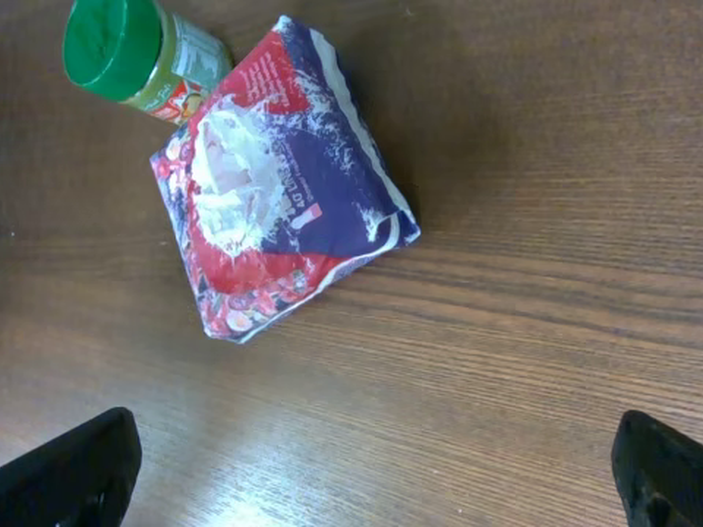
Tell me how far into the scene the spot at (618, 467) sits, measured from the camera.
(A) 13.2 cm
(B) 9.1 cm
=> (B) 9.1 cm
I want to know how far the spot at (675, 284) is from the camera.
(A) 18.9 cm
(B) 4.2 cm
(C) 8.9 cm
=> (A) 18.9 cm
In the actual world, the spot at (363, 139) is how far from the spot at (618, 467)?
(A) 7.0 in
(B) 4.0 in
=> (A) 7.0 in
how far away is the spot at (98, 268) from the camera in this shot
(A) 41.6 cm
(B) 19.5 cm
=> (A) 41.6 cm
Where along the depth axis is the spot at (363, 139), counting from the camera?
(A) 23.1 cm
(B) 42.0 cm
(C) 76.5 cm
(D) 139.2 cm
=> (A) 23.1 cm
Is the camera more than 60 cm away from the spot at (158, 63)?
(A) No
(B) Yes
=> (A) No
